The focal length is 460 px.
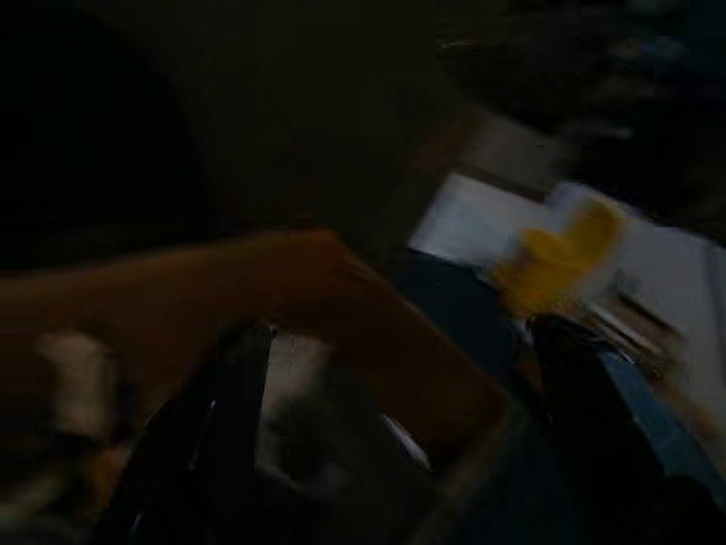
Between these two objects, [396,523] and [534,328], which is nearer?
[534,328]

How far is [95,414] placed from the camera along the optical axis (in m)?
0.357

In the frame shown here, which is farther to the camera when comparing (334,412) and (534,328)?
(334,412)

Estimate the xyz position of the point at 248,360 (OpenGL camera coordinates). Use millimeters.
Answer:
(-24, -18, -94)

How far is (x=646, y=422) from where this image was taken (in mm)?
71

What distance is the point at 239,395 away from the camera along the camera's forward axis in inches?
3.43

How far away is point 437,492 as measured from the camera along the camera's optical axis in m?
0.346

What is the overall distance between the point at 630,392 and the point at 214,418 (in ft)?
0.227

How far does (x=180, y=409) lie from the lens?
0.079 meters

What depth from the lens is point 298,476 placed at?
0.308 metres

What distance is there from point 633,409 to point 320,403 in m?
0.302

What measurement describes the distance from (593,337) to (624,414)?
0.021 metres

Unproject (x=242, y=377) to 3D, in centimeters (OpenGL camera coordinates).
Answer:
(-2.4, -2.1, -8.9)

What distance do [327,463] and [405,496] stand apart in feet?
0.209

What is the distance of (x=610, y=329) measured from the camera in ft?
4.439

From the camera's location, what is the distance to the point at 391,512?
322 mm

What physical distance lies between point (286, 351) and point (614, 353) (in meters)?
0.327

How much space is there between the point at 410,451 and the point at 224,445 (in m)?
0.316

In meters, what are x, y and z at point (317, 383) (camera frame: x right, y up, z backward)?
(-0.041, -0.090, -0.365)

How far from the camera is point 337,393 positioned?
0.365 meters
